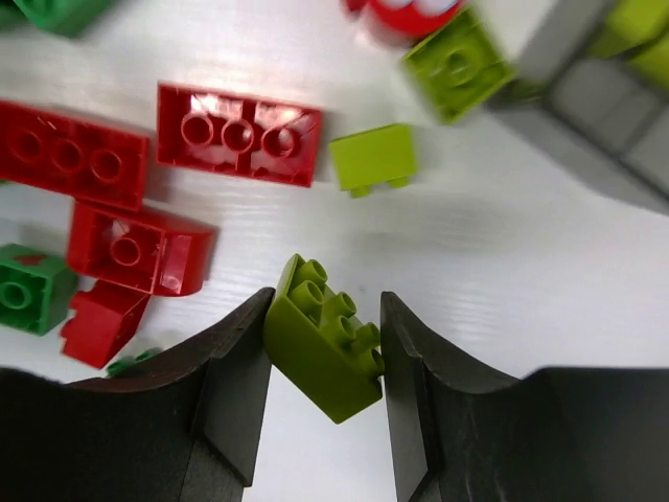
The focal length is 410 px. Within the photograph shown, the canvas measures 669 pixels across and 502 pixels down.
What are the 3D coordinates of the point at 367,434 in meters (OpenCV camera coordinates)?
(0.013, 0.105, 0.230)

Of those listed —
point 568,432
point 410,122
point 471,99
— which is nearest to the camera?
point 568,432

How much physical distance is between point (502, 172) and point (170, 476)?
173 millimetres

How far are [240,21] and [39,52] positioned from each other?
0.286 feet

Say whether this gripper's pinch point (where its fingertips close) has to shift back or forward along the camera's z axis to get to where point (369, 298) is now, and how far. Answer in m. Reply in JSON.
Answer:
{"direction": "forward", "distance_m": 0.056}

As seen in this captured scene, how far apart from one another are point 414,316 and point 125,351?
0.170 metres

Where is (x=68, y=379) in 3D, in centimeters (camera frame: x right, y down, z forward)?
(-14.9, 7.1, 21.9)

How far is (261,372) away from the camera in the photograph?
4.78 inches

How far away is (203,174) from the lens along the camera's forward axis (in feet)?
0.614

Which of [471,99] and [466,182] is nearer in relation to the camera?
[471,99]

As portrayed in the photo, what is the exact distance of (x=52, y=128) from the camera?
6.39 inches

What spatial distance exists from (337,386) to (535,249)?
129 mm

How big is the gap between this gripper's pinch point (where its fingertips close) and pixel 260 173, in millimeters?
61

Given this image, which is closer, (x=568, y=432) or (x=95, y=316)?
(x=568, y=432)

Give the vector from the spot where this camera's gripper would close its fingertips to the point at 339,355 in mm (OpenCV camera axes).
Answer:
(5, 12, -32)

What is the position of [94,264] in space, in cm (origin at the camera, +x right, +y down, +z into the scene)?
(-10.9, 0.7, 17.7)

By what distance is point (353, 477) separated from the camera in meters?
0.239

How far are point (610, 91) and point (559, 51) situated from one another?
2.9 centimetres

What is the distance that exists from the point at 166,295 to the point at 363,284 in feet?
0.298

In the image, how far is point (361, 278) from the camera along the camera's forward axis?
0.202m

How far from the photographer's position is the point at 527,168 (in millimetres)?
187

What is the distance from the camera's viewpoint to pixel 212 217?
0.633 feet

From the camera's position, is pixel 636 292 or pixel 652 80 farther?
pixel 636 292

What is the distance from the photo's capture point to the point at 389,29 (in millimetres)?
144

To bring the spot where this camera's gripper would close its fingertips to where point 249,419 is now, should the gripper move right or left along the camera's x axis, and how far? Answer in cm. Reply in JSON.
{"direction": "left", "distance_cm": 1.9}

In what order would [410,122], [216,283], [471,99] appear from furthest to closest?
[216,283] → [410,122] → [471,99]

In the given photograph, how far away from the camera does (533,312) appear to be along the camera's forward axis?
208 millimetres
